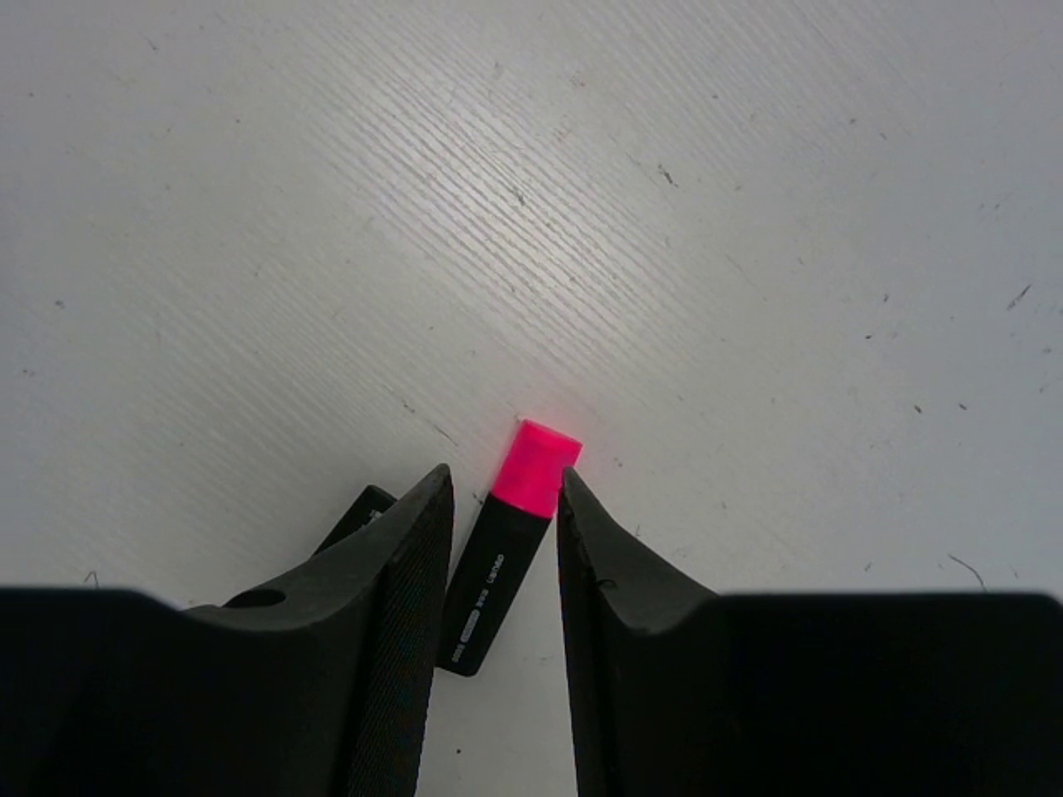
Length of the pink-capped black marker in cm?
Answer:
10.4
Estimate the distance between the camera and the pink cap. Measure in cm.
Answer:
25.6
How wide is the pink-capped black marker where the fingers would close on it in cm?
Answer:
2.7
